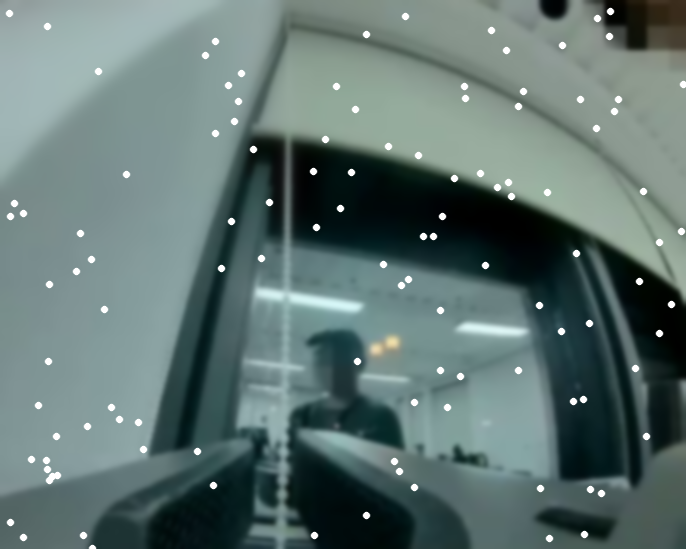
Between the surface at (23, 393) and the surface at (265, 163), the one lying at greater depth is the surface at (265, 163).
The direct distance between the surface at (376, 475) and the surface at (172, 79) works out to 27.9 cm.
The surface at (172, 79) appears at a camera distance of 17.6 cm.
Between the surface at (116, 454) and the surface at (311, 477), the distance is 18.5 cm.
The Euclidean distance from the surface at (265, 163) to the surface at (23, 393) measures 48.7 cm.
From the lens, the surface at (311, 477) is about 8.0 cm away.
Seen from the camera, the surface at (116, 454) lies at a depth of 14.1 cm.
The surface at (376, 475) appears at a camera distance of 6.2 cm.
